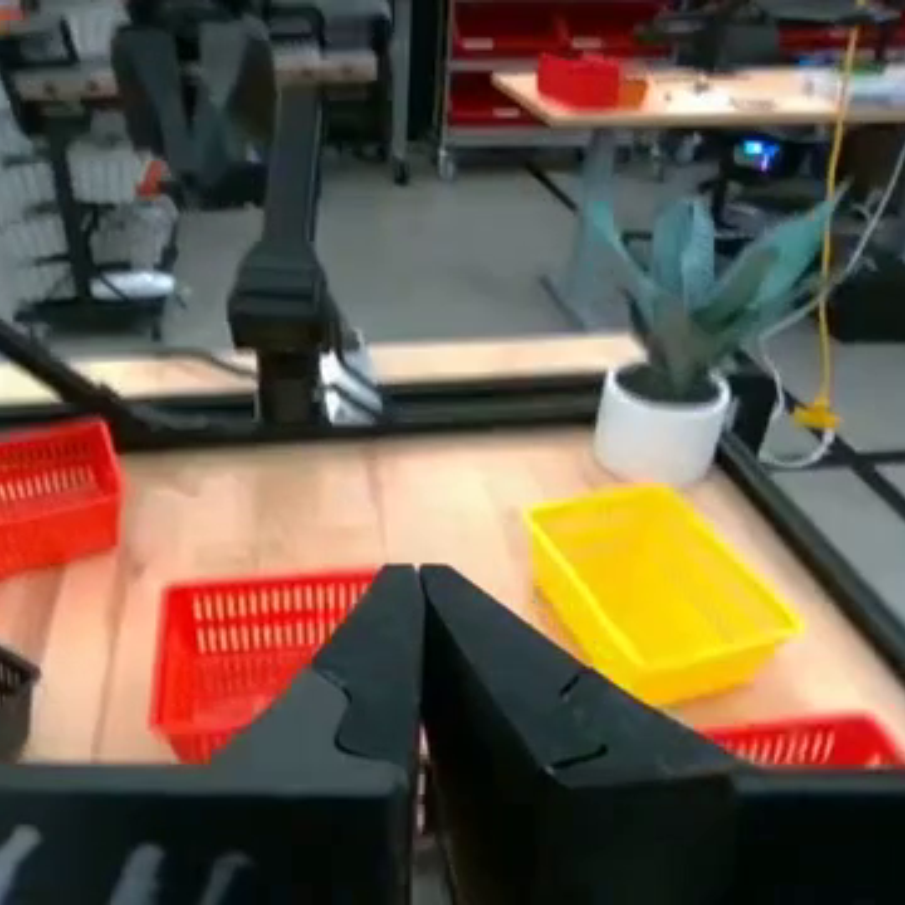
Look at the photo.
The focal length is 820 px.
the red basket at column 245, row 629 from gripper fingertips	417 millimeters
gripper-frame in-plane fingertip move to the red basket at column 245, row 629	68 millimeters left and 225 millimeters down
